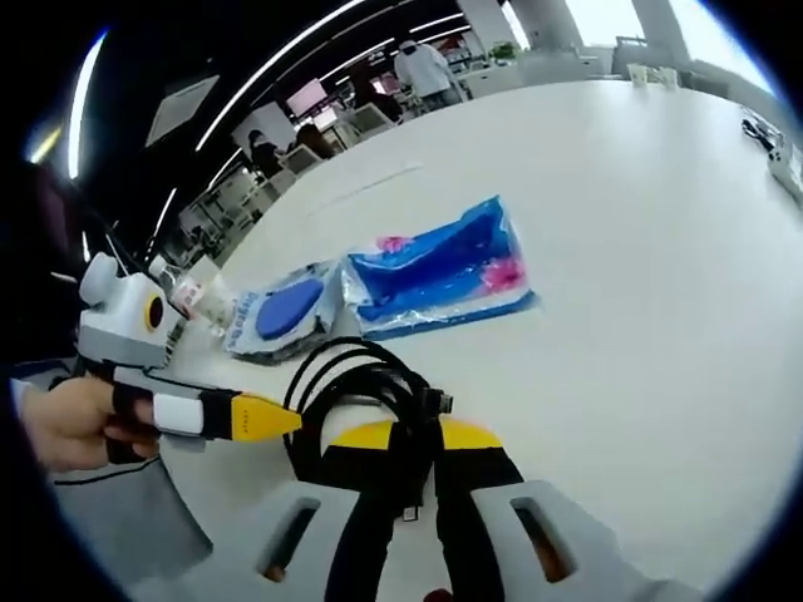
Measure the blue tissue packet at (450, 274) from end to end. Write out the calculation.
Actual size: about 13.1 cm
Edges: (351, 310), (520, 249)
Size in the image = sqrt((520 - 351)^2 + (310 - 249)^2) = 180 px
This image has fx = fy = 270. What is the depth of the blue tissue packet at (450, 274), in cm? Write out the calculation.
Distance from the camera = focal length * actual size / size in the image = 270 * 13.1 / 180 = 19.6 cm
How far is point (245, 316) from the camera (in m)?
0.307
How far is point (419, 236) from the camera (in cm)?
24.8
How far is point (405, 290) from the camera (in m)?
0.203
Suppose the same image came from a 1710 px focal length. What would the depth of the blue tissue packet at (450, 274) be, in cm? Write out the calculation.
Distance from the camera = focal length * actual size / size in the image = 1710 * 13.1 / 180 = 124.5 cm
